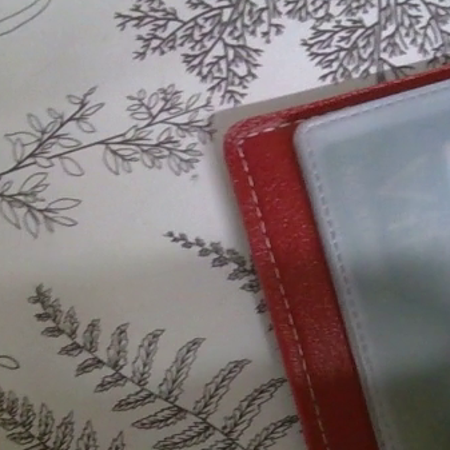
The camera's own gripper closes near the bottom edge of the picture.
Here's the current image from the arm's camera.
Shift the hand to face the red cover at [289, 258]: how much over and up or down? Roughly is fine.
To face the red cover at [289, 258] head-on, the hand should translate 1 centimeter right and 3 centimeters up.

